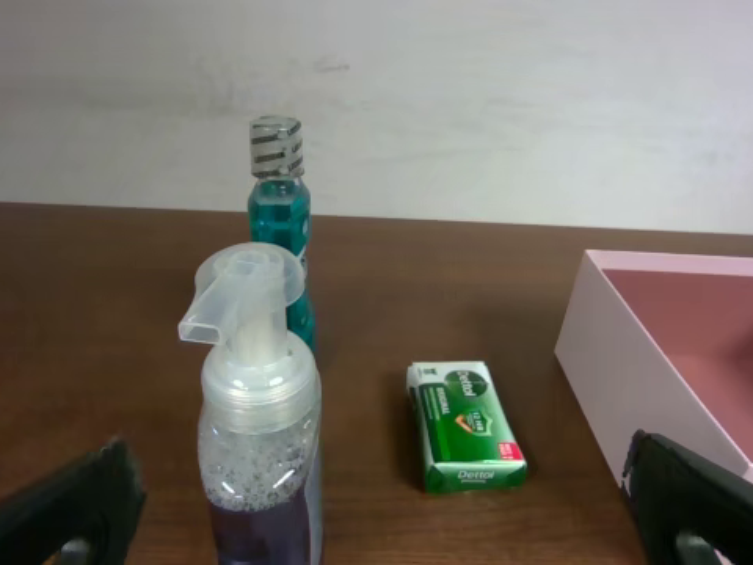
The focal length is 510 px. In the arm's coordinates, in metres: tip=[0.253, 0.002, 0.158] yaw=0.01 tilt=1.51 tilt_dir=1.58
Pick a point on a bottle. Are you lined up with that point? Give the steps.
Bottle: at (259, 418)
Going straight down, the gripper lands: below the image
Gap right in the image: about -0.038 m
Gap up in the image: about 0.054 m
Image right, in the arm's axes = (cos(yaw), sin(yaw)) = (cos(0.01), sin(0.01)) = (1.000, 0.010)
Image up, in the arm's axes = (-sin(yaw), cos(yaw)) = (-0.010, 1.000)
Move = gap right * image right + gap up * image up = -0.038 * (1.000, 0.010) + 0.054 * (-0.010, 1.000) = (-0.039, 0.054) m
New position = tip + move = (0.253, 0.002) + (-0.039, 0.054) = (0.214, 0.056) m
Length of the move = sqrt((-0.039)^2 + 0.054^2) = 0.067 m
Lined up (within 0.02 m)? 0.067 >= 0.02, so no
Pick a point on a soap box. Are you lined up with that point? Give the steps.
Soap box: at (472, 457)
Going straight down, the gripper lands: below the image
Gap right in the image: about 0.056 m
Gap up in the image: about 0.132 m
Image right, in the arm's axes = (cos(yaw), sin(yaw)) = (cos(0.01), sin(0.01)) = (1.000, 0.010)
Image up, in the arm's axes = (-sin(yaw), cos(yaw)) = (-0.010, 1.000)
Move = gap right * image right + gap up * image up = 0.056 * (1.000, 0.010) + 0.132 * (-0.010, 1.000) = (0.055, 0.133) m
New position = tip + move = (0.253, 0.002) + (0.055, 0.133) = (0.308, 0.135) m
Length of the move = sqrt(0.055^2 + 0.133^2) = 0.144 m
Lined up (within 0.02 m)? 0.144 >= 0.02, so no
